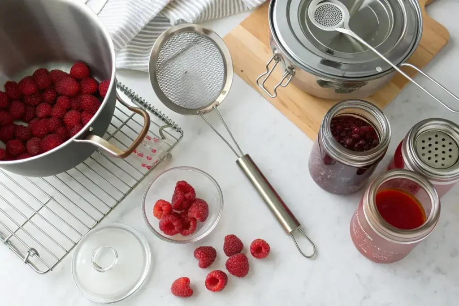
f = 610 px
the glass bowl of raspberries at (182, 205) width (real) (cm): 7.6
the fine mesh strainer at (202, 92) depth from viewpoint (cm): 62.1
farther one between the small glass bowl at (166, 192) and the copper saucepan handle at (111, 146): small glass bowl
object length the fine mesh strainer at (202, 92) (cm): 26.9
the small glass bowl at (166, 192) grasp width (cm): 7.8
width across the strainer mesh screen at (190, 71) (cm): 7.0
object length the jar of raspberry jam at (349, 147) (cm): 8.4
